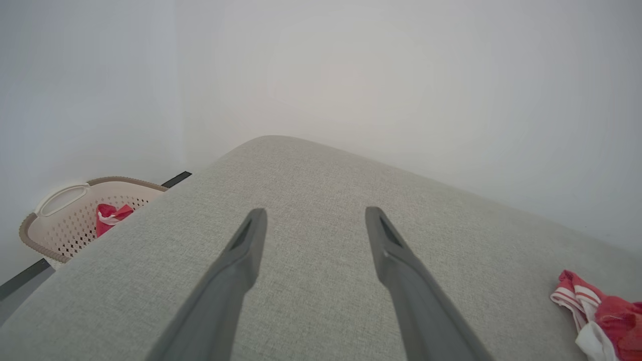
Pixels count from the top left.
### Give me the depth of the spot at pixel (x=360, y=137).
24.8 in

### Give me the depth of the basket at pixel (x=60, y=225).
20.4 in

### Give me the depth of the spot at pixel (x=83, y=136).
21.2 in

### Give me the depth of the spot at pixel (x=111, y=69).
21.3 in

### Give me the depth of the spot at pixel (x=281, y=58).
23.6 in

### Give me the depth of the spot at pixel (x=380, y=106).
22.8 in

